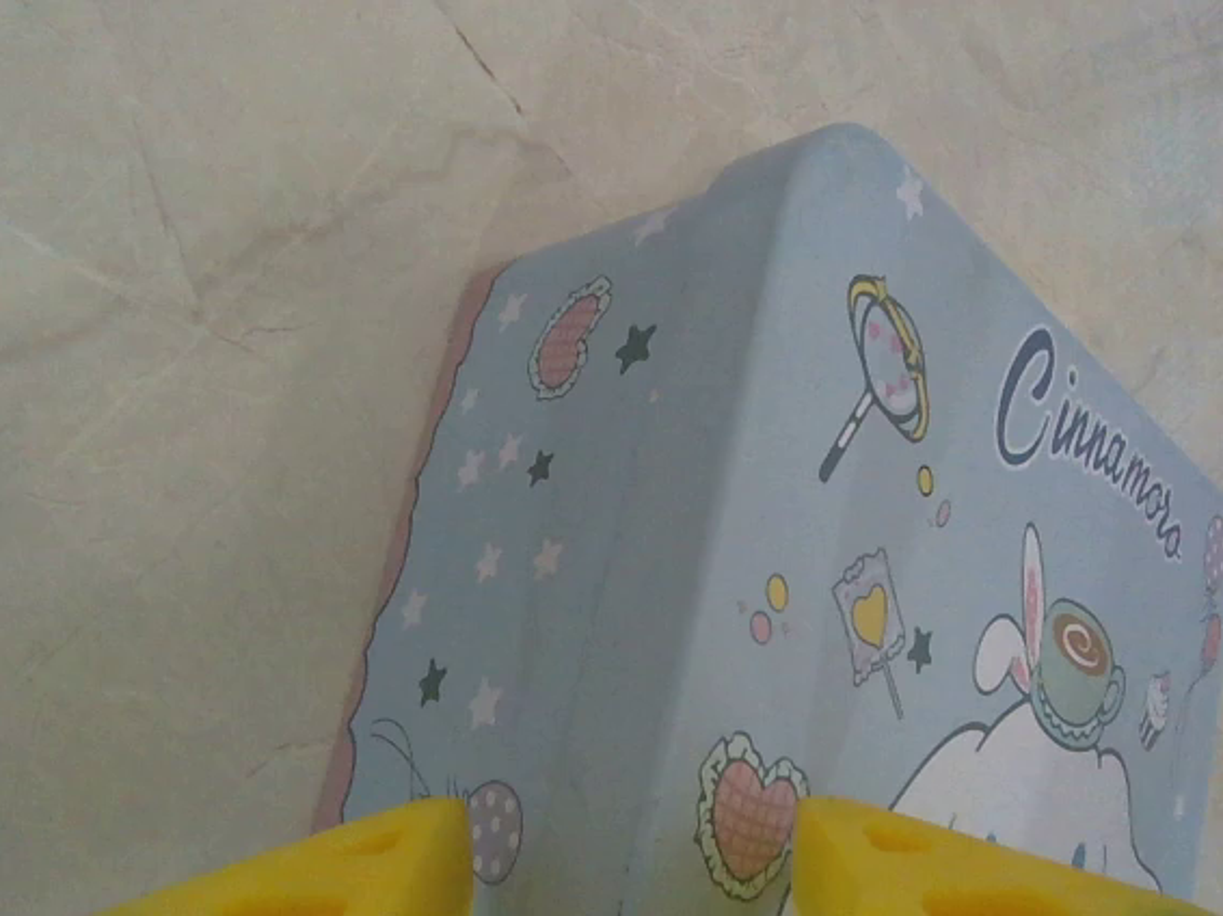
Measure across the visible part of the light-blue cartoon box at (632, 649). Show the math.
Actual size ≈ 16.3 cm
Edge pixels: (335, 761), (1174, 448)
Size in the image = sqrt((1174 - 335)^2 + (761 - 448)^2) = 895 px
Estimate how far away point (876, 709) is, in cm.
10.3
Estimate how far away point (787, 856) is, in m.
0.093
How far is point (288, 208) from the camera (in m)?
0.129
